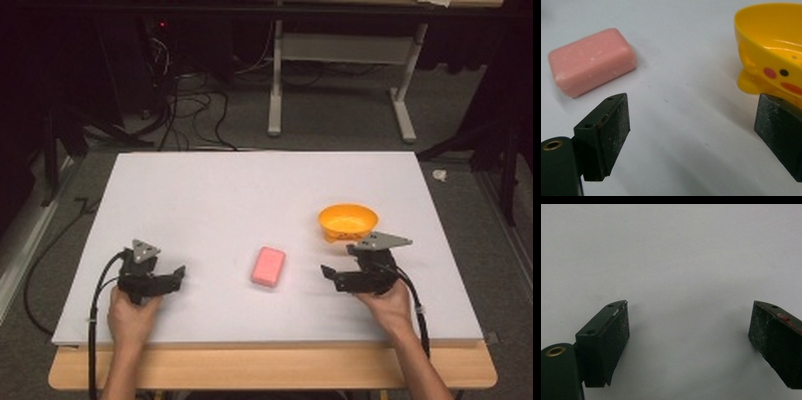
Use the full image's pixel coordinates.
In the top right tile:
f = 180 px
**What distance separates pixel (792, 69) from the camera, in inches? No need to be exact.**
4

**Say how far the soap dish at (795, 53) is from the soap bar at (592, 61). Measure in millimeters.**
183

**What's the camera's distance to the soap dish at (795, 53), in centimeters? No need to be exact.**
15

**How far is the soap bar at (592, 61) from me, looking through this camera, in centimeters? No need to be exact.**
17

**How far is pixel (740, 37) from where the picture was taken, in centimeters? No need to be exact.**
13

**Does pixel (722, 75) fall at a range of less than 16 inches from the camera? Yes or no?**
Yes.

